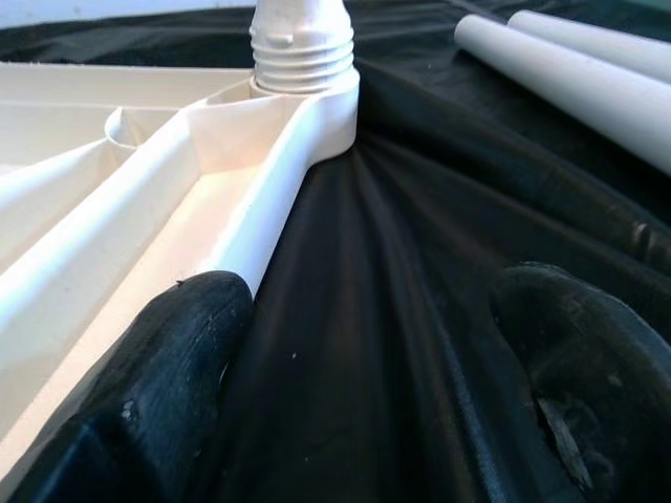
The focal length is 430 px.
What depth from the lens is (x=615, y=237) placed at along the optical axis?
7.38 inches

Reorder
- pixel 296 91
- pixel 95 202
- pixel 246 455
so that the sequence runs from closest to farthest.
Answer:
pixel 246 455 → pixel 95 202 → pixel 296 91

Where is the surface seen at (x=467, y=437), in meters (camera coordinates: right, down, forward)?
(0.038, 0.055, 0.120)

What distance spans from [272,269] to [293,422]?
0.237ft

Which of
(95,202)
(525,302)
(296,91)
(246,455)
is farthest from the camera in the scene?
(296,91)

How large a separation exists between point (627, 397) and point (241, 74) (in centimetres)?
25.5

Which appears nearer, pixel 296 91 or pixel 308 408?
pixel 308 408

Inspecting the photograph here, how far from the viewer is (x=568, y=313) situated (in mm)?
73

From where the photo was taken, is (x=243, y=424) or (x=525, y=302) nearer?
(x=525, y=302)

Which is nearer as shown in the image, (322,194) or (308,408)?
(308,408)

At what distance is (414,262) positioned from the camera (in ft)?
0.609

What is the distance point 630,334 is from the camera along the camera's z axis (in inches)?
2.48

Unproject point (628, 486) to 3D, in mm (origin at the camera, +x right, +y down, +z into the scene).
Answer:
(43, 35, 61)

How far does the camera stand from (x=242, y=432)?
12.7 cm

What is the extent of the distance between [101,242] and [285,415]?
0.316 ft

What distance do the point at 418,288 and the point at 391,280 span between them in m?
0.012

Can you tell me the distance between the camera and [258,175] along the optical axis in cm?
15.8

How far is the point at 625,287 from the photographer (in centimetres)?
16.4

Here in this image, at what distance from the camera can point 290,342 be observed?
0.502 ft

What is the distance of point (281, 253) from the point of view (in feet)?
0.635

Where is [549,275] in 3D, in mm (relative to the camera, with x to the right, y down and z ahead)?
(41, 6, 81)

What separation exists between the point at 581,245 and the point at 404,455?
12.4cm
